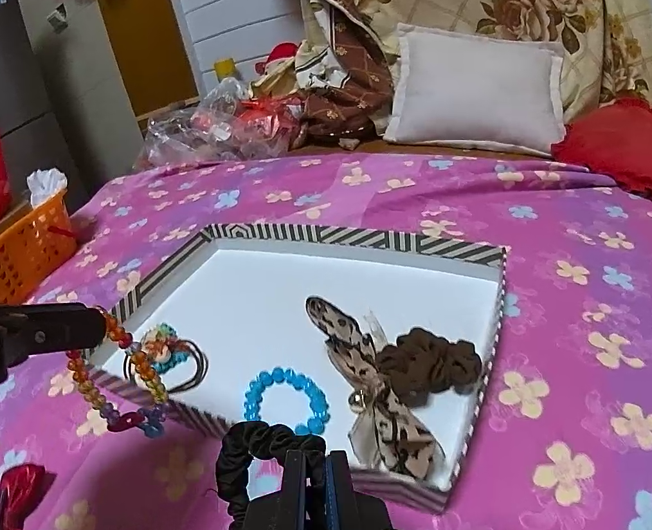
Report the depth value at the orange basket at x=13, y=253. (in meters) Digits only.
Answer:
0.502
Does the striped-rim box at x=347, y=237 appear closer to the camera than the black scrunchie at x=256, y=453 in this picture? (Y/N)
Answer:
N
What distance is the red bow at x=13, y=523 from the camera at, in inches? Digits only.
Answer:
7.1
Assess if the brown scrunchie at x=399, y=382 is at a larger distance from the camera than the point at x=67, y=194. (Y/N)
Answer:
N
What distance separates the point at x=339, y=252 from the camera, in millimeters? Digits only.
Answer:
401
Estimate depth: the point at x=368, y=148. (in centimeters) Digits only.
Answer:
89.3
